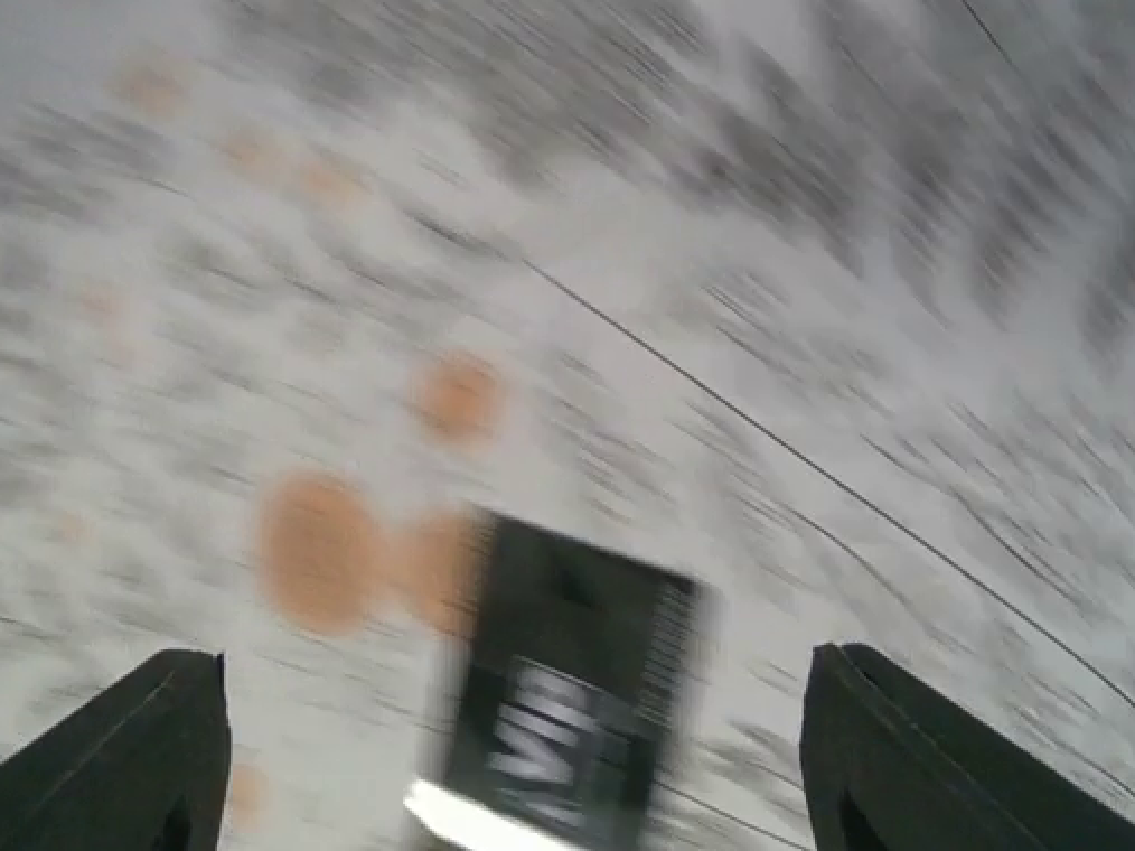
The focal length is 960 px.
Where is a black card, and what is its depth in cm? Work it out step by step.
Position in the image: (583, 612)
Edges: (460, 698), (663, 754)
Apparent size = √((663 - 460)² + (754 - 698)²) = 211 px
Physical size ≈ 4.7 cm
Distance = focal length × physical size / apparent size = 960 × 4.7 / 211 = 21.4 cm
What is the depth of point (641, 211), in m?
0.20
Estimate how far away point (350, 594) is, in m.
0.23
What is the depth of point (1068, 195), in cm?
16.0
